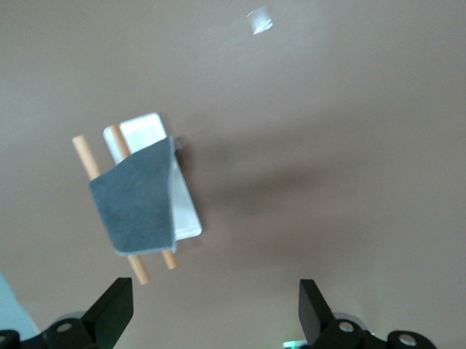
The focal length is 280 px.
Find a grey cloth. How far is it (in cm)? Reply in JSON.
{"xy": [129, 194], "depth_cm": 40.3}
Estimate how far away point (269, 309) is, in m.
0.600
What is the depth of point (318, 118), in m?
0.460
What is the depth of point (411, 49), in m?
0.415
